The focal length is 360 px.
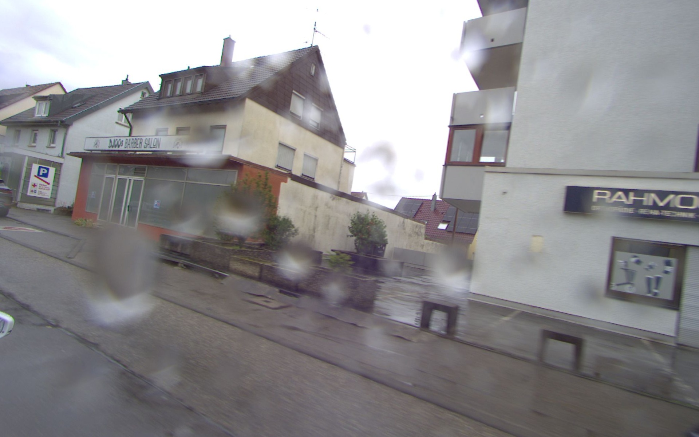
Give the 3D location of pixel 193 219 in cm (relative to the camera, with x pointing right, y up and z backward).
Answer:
(-585, 32, -1329)

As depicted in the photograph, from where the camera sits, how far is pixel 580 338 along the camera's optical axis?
332 inches

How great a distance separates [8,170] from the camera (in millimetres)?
23126

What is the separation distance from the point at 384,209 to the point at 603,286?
43.8 feet

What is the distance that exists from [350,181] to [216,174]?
11.2m

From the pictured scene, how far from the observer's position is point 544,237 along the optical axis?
358 inches

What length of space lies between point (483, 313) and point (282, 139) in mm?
12343

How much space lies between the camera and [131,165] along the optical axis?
16.2 meters

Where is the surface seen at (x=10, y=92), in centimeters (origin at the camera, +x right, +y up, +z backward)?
(-3829, 1472, -4040)

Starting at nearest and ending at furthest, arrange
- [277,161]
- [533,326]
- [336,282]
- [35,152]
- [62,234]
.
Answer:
[336,282] < [533,326] < [62,234] < [277,161] < [35,152]

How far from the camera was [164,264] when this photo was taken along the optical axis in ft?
30.1

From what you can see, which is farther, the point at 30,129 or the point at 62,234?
the point at 30,129

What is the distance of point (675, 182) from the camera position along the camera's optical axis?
786 centimetres

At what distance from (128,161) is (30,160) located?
12.3 metres

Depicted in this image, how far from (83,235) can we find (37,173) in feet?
50.5

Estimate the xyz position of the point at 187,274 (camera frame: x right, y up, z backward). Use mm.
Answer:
(-3800, -1024, -8337)

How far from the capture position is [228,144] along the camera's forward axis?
1589 cm

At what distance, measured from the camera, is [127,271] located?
25.7ft

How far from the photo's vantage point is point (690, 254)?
7.63 m

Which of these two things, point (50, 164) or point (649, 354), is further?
point (50, 164)

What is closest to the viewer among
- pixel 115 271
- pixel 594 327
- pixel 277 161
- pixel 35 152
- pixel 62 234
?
pixel 115 271

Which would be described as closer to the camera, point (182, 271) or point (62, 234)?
point (182, 271)

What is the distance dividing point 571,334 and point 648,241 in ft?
8.56
